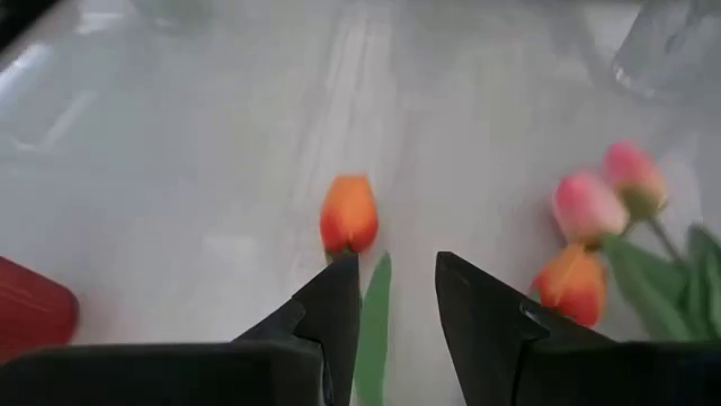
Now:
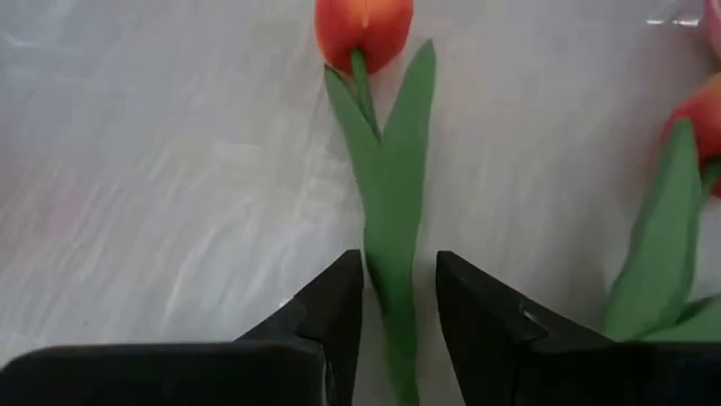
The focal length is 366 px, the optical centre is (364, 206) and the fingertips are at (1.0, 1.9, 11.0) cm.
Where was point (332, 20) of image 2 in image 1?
[332, 233]
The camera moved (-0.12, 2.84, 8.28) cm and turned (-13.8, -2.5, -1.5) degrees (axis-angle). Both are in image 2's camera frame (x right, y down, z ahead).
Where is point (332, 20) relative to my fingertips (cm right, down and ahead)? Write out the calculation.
In image 1: (332, 233)
Lens distortion: small
With the camera's turn undone = (332, 233) rotated by (13.8, 2.5, 1.5) degrees = (348, 144)
Parallax in y = 144 - 20 = 124 px
Pixels from centre = 144 - 206 = -62 px
Depth = (focal length · move down - pixels from centre · move ahead) / parallax = (366 · 2.84 - (-62) · 8.28) / 124 = (1039.44 - (-513.36)) / 124 = 1552.8 / 124 = 12.5 cm
Right of the camera = (x - centre x) · depth / focal length = (332 - 364) · 12.5 / 366 = -1.1 cm
Down from the camera = (y - centre y) · depth / focal length = (20 - 206) · 12.5 / 366 = -6.4 cm
Offset = (right, down, depth) - fingertips = (-1.1, -6.4, 12.5) - (1.0, 1.9, 11.0) = (-2.1, -8.3, 1.5) cm
Between the fingers? no
